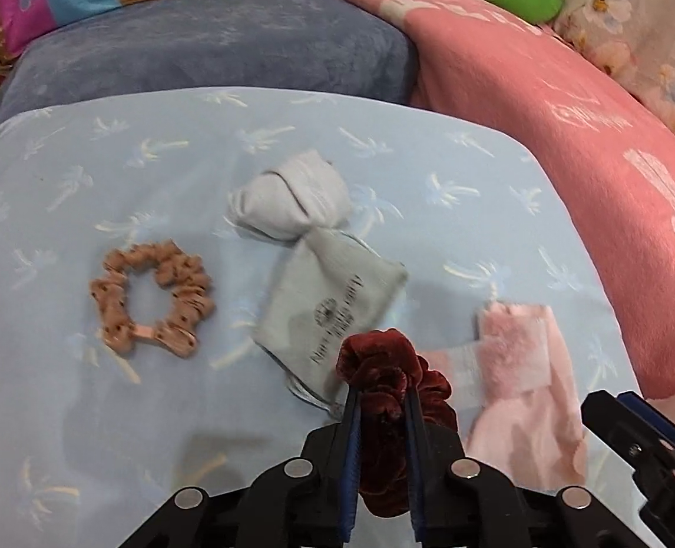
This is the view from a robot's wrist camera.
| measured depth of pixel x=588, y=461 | 17.7 cm |
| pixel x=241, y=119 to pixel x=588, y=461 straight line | 39.2 cm |
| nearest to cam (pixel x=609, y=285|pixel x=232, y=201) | Pixel x=232, y=201 |
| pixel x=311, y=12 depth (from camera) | 55.5 cm |
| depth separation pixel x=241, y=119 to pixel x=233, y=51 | 13.2 cm |
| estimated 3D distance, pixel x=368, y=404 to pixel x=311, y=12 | 70.2 cm |
